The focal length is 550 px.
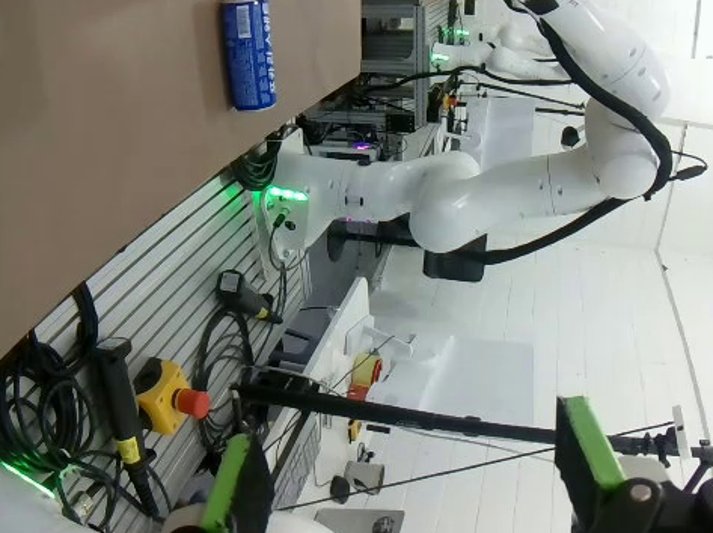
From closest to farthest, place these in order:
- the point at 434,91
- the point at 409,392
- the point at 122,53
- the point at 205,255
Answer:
1. the point at 122,53
2. the point at 205,255
3. the point at 409,392
4. the point at 434,91

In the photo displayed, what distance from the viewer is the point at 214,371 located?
941 millimetres

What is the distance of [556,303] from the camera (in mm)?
4145

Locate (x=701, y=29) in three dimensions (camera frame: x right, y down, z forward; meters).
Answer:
(2.760, -1.934, 3.496)

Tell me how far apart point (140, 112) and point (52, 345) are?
295 millimetres

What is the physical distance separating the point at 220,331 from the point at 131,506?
0.355 meters

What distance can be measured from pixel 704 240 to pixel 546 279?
1.663 m

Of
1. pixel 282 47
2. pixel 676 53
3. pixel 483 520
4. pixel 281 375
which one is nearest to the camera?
pixel 282 47

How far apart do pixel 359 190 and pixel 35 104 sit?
68.8cm

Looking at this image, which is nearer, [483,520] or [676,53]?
[483,520]

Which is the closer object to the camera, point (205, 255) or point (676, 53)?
point (205, 255)

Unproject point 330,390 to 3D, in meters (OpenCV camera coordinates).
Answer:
(-0.059, 0.278, 1.204)

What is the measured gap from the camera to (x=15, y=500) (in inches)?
15.55

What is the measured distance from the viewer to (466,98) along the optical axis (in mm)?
2900

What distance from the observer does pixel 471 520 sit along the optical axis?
2.484 metres

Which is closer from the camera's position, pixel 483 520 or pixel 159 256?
pixel 159 256

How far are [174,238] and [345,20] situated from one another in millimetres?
508

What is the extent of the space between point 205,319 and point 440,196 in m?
0.445

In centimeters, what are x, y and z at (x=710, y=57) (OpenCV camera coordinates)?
(287.0, -172.0, 357.3)

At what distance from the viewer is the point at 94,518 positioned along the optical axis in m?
0.596

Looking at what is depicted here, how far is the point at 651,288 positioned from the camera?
4.176m

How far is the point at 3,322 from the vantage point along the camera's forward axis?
349 millimetres

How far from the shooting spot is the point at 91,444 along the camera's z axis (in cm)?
62.0
